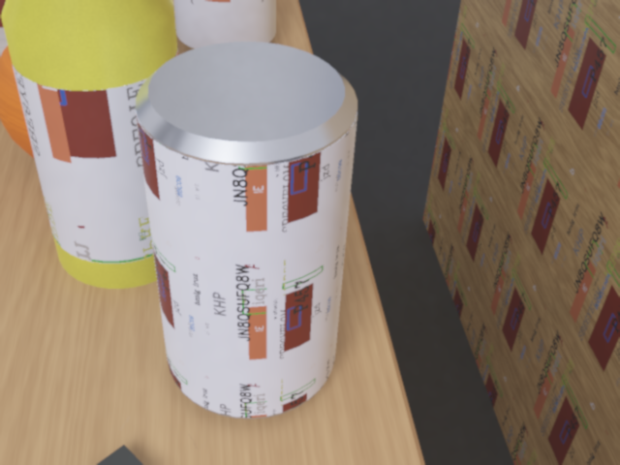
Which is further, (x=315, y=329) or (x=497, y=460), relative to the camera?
(x=497, y=460)

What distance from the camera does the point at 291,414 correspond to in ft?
0.94

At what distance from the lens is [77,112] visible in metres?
0.27

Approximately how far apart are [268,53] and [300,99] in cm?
2.9

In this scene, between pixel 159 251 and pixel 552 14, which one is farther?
pixel 552 14

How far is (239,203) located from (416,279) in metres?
1.18

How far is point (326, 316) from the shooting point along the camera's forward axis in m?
0.26

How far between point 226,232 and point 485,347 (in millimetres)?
1026

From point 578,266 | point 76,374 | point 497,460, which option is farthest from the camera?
point 497,460

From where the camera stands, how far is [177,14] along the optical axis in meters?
0.48

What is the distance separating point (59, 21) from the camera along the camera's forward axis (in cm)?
25.5

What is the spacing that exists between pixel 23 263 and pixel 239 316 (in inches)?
5.70

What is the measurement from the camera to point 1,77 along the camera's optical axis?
0.35 m

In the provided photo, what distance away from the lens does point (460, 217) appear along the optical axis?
4.178 feet

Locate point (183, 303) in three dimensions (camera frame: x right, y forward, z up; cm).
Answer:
(-4.1, 24.8, -2.3)

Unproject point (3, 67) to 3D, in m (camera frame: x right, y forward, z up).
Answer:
(-0.142, 0.354, 0.077)

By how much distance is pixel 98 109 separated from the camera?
27.3 cm

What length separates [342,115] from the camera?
0.718ft

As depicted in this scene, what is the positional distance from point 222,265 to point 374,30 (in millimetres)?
1990

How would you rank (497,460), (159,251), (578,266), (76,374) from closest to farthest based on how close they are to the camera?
(159,251) → (76,374) → (578,266) → (497,460)

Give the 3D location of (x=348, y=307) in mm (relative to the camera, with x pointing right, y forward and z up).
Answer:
(16, 328, -32)

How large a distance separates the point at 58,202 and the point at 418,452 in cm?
17.0
